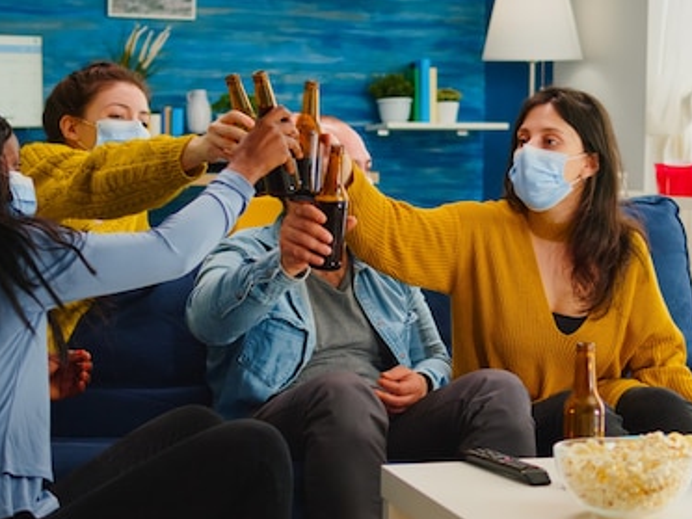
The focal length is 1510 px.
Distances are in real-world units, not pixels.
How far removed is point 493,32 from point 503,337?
2952mm

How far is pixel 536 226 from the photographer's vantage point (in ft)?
10.2

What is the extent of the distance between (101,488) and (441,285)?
3.50 feet

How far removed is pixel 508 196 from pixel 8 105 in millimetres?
2881

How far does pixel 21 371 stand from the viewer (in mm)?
2181

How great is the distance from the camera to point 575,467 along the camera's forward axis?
6.57 feet

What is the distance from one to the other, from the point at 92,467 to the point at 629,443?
935mm

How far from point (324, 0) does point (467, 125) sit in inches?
29.3

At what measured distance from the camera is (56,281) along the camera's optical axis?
218 centimetres

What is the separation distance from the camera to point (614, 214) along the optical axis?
3.11 meters

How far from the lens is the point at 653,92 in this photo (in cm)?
546

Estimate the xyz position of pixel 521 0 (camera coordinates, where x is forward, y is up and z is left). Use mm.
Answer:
(5722, 978, -665)

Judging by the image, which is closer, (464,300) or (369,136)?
(464,300)

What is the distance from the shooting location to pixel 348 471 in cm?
264

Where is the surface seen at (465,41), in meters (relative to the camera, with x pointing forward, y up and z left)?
(6.17, 0.89, -0.49)

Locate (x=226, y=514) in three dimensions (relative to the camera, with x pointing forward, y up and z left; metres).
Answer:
(2.37, -0.40, 0.19)

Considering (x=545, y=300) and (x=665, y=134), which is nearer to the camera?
(x=545, y=300)

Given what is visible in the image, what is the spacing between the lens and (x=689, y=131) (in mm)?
5332

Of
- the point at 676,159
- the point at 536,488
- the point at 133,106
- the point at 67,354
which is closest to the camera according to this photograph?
the point at 536,488

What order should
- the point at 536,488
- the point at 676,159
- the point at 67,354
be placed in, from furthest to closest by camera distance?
the point at 676,159 → the point at 67,354 → the point at 536,488

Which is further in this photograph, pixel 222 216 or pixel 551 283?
pixel 551 283

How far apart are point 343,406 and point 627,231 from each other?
78 centimetres

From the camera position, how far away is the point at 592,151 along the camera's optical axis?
3.11m
